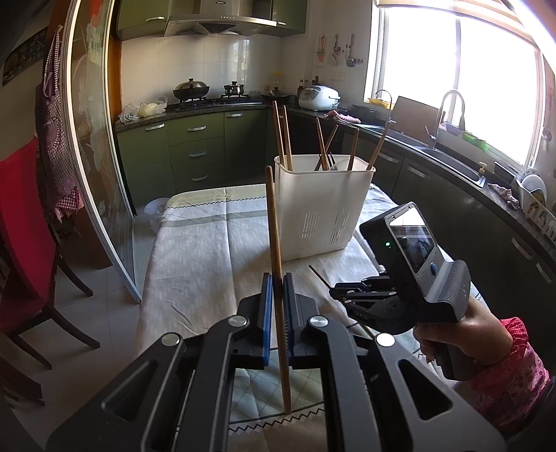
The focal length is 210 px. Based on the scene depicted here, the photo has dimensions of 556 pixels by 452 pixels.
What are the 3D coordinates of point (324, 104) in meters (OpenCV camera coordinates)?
(0.368, -0.937, 1.414)

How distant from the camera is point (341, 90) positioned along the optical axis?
1543mm

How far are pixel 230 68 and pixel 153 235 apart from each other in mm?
1765

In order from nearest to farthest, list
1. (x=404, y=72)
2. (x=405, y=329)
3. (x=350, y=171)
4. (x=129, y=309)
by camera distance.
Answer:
(x=405, y=329), (x=350, y=171), (x=129, y=309), (x=404, y=72)

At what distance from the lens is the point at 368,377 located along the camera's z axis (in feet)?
0.20

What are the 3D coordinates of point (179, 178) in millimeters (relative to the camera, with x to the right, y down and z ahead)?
(-806, -410, 1630)

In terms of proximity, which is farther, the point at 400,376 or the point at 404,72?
the point at 404,72

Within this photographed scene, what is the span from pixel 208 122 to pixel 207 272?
60.32 inches

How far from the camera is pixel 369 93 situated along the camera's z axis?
1.39 metres

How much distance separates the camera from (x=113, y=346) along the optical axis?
0.72 meters

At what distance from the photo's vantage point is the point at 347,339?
0.221ft

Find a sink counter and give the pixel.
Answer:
(448, 163)

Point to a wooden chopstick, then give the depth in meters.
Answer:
(274, 223), 0.139 meters

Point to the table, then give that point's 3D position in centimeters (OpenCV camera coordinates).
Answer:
[195, 250], at (-14.2, 4.1, 35.4)

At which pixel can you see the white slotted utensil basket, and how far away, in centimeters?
(320, 209), 29.5 centimeters

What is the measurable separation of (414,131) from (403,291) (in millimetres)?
1443

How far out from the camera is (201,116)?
4.695 ft

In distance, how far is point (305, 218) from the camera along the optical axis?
0.30 m

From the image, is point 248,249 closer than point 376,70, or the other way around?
point 248,249

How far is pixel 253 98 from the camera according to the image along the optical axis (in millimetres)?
1841

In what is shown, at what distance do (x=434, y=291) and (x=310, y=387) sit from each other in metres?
0.17
